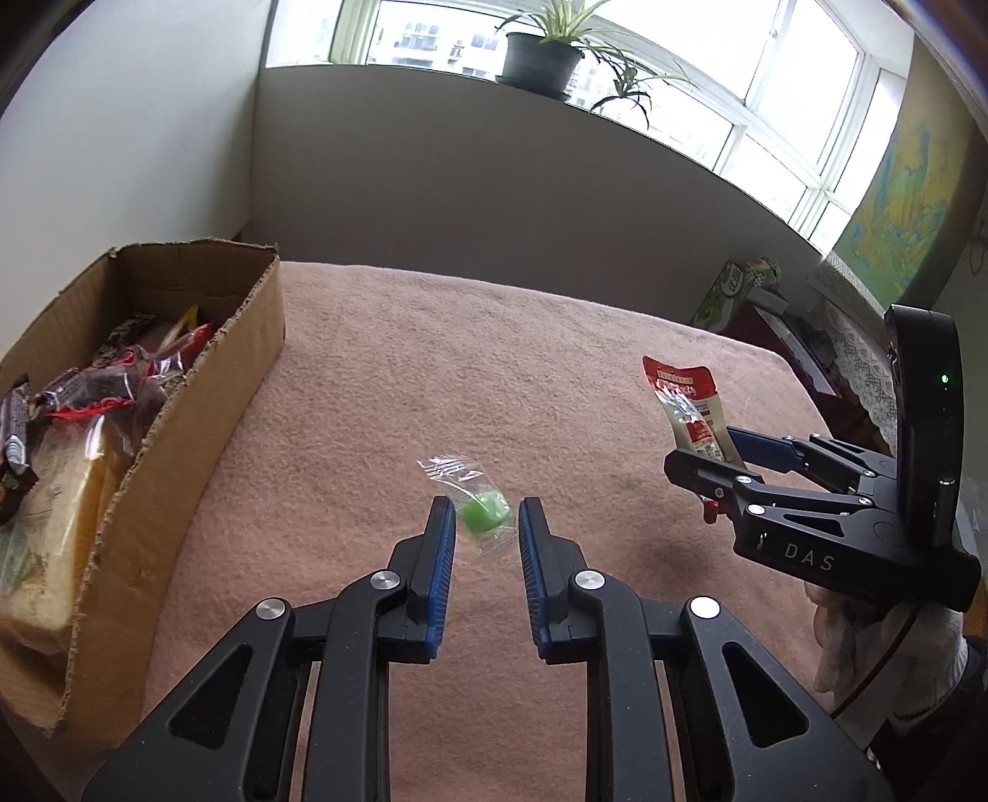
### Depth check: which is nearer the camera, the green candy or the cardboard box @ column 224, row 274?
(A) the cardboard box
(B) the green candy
(B)

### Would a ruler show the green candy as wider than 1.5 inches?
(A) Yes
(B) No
(B)

